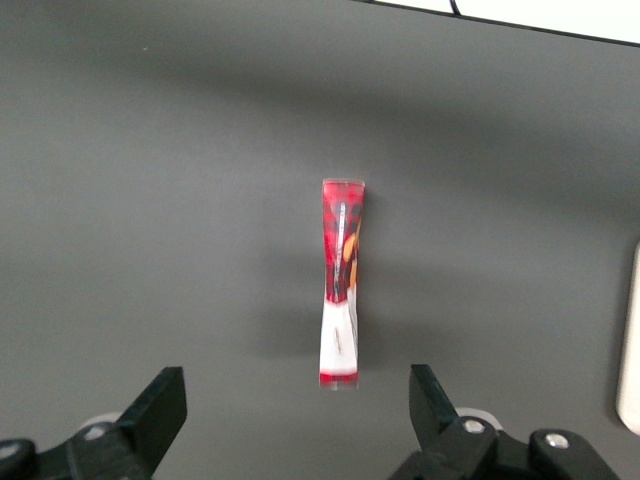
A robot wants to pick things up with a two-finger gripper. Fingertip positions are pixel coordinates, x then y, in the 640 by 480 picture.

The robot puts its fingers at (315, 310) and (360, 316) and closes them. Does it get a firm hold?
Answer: Yes

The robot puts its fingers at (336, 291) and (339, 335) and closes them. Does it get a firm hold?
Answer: No

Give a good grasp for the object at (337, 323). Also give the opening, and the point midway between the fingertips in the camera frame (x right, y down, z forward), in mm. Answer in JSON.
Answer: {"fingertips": [[316, 281], [358, 282]], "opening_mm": 45, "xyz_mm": [16, 39, 412]}

